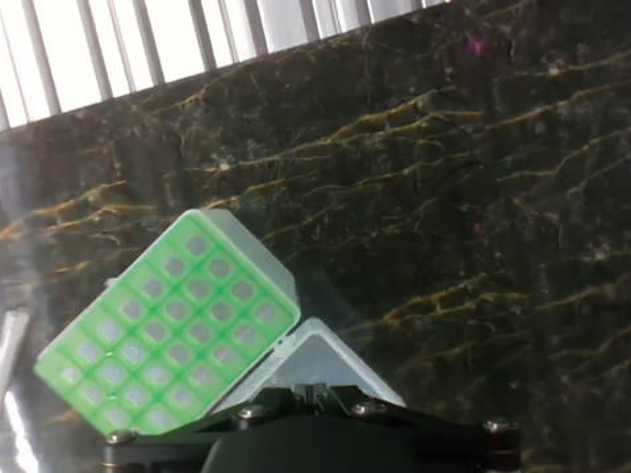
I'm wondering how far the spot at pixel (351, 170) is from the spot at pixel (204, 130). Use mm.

about 115 millimeters

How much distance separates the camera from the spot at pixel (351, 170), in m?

about 0.45 meters

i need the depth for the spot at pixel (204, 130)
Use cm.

about 45 centimeters

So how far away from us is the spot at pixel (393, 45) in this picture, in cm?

about 44 centimeters

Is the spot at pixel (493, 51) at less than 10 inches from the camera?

no

